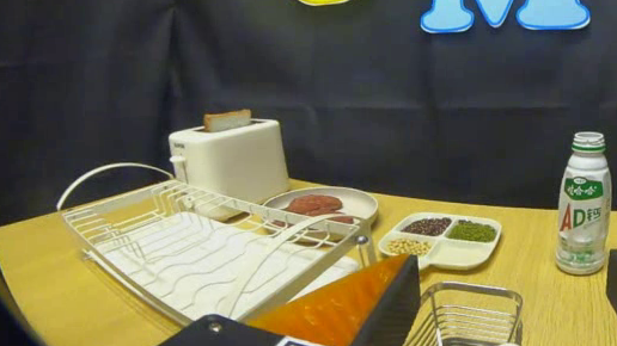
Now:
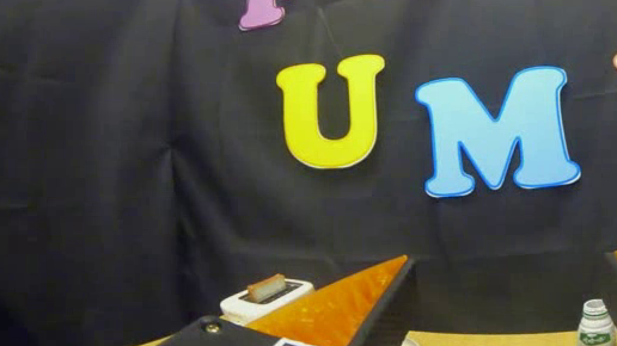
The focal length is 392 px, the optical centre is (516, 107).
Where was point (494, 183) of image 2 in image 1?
[495, 19]
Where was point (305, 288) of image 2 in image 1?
[268, 124]
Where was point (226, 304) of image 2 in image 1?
[179, 136]
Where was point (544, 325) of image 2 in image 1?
[529, 198]
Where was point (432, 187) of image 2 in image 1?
[428, 22]
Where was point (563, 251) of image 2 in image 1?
[561, 109]
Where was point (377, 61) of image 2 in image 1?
out of view
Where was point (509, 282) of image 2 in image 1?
[497, 140]
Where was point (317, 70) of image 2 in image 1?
out of view
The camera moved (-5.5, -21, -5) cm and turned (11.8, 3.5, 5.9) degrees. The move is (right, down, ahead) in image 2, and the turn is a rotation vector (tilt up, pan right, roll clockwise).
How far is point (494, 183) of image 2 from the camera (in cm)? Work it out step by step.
Match in image 1: (495, 19)
Lens distortion: too large to triangulate
Depth ≈ 83.1 cm
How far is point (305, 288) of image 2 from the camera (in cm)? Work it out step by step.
Match in image 1: (268, 124)
Lens distortion: too large to triangulate
Depth ≈ 61.5 cm
